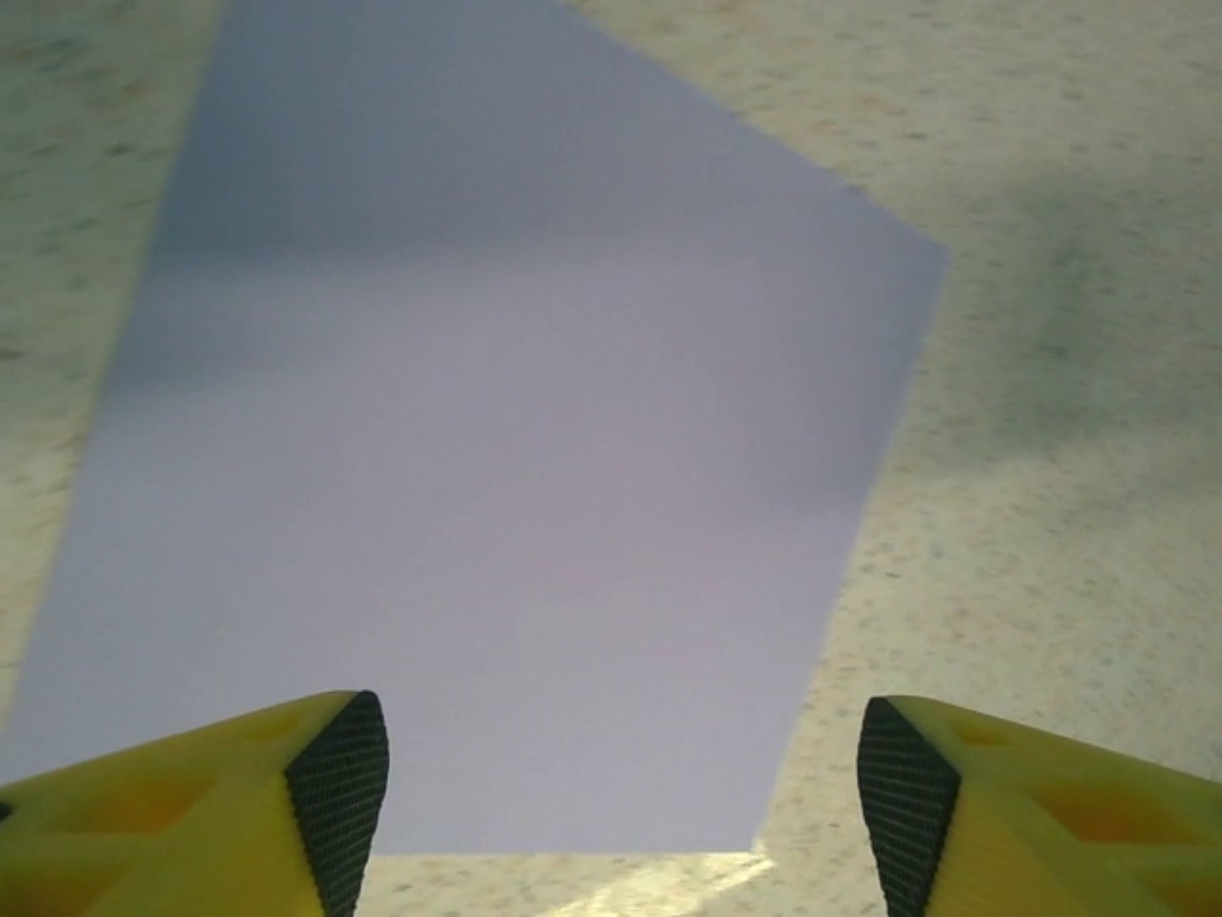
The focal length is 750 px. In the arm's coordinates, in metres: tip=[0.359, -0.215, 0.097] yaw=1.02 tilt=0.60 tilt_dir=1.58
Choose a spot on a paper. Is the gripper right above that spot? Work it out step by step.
Paper: pixel (503, 402)
Going straight down, the gripper lands at: (432, 555)
Offset right in the image ≈ 0.018 m
Offset up in the image ≈ 0.033 m
Image right, in the arm's axes = (cos(yaw), sin(yaw)) = (cos(1.02), sin(1.02)) = (0.523, 0.852)
Image up, in the arm's axes = (-sin(yaw), cos(yaw)) = (-0.852, 0.523)
Move = offset right × image right + offset up × image up = 0.018 × (0.523, 0.852) + 0.033 × (-0.852, 0.523) = (-0.019, 0.033) m
Goal = tip + move = (0.359, -0.215) + (-0.019, 0.033) = (0.340, -0.182) m
Length of the move = √((-0.019)² + 0.033²) = 0.038 m
Lined up (within 0.02 m)? 0.038 ≥ 0.02, so no
